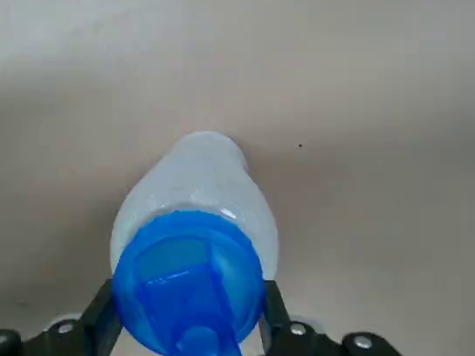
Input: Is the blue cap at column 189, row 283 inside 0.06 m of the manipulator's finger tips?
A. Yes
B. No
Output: A
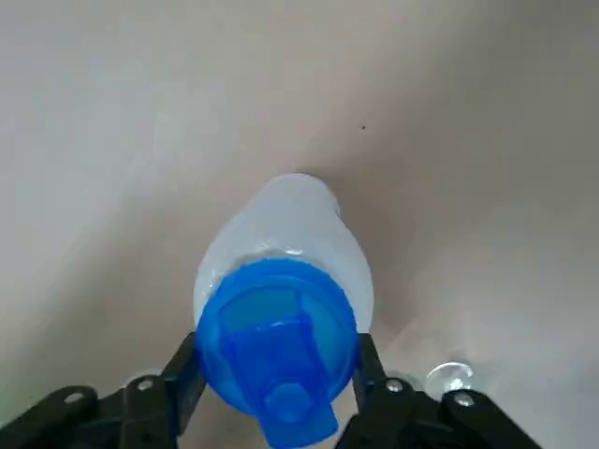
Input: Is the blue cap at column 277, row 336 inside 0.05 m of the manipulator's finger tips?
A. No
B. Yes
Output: B
